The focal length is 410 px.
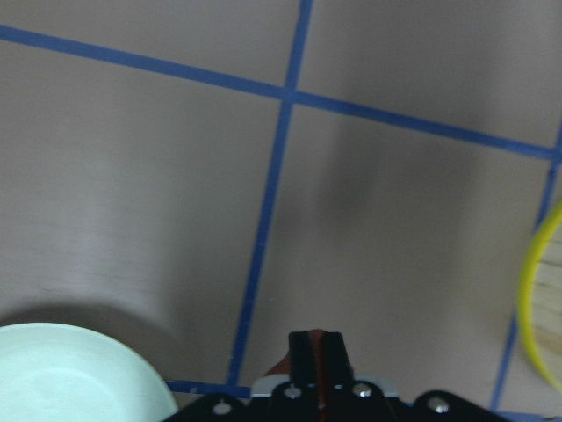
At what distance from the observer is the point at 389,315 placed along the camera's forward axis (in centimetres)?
36.8

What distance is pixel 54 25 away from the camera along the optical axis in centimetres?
28.8

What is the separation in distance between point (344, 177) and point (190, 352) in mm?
198

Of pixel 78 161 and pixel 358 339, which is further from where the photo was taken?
pixel 358 339

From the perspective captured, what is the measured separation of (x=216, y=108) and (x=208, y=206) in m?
0.08

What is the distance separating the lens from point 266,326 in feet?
1.16

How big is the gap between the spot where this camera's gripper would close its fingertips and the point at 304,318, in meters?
0.20

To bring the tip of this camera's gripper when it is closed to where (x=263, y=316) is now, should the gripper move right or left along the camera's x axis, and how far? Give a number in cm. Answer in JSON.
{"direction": "left", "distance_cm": 3.0}

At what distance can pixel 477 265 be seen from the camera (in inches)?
14.29

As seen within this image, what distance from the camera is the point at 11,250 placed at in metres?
0.29

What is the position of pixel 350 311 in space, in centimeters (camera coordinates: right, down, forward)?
(6.0, 9.2, 36.7)

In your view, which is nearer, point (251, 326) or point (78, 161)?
point (78, 161)

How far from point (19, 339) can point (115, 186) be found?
12.5 cm

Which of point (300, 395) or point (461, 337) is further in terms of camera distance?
point (461, 337)

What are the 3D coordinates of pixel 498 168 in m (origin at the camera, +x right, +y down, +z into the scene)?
(0.188, -0.037, 0.357)

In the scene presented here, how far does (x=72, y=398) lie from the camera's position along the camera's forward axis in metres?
0.30

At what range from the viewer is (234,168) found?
0.34 meters

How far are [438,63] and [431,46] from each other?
16 millimetres

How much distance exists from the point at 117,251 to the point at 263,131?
0.501ft

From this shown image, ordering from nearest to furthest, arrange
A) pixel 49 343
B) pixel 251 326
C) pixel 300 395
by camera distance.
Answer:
pixel 300 395 → pixel 49 343 → pixel 251 326

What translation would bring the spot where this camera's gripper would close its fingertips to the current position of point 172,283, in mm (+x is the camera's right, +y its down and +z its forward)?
(-103, 1, 169)

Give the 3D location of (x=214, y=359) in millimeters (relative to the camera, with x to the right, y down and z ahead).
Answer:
(-59, 126, 344)

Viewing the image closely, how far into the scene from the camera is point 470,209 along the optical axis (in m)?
0.36

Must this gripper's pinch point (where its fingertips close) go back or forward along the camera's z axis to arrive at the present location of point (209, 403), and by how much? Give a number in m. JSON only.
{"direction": "back", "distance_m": 0.055}

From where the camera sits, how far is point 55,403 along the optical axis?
0.30m

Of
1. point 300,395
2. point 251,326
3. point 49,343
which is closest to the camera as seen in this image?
point 300,395

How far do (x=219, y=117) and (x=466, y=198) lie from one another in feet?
0.74
